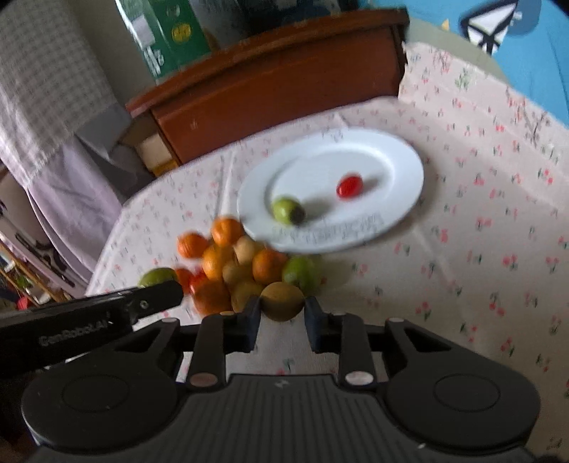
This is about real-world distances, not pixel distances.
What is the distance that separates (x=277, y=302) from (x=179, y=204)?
296 mm

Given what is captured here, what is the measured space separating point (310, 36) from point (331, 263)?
1.072 feet

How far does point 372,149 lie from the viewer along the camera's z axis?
0.945 ft

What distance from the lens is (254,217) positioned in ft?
0.88

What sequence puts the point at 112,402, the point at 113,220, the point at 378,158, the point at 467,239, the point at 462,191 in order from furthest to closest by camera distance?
the point at 113,220
the point at 378,158
the point at 462,191
the point at 467,239
the point at 112,402

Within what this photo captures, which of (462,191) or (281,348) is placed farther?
(462,191)

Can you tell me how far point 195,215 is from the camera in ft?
1.11

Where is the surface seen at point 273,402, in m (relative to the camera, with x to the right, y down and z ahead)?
(-0.002, 0.035, 0.049)

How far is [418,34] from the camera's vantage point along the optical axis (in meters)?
0.26

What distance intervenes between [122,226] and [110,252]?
0.207 ft

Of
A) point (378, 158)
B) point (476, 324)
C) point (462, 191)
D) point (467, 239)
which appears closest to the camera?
point (476, 324)

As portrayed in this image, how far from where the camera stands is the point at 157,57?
1.016 feet

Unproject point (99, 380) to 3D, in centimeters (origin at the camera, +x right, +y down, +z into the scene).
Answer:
(-4.5, 3.5, 4.7)

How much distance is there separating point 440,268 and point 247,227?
0.586 feet

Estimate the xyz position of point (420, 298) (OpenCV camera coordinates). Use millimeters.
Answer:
(96, 41, 161)

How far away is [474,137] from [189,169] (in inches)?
17.55

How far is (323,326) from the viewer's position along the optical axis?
0.10m

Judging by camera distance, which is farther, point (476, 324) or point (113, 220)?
point (113, 220)

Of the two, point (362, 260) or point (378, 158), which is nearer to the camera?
point (362, 260)

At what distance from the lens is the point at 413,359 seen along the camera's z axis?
0.06 meters

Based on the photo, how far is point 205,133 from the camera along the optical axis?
0.42 meters

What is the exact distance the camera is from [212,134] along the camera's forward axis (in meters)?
0.42

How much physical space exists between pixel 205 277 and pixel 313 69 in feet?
1.13
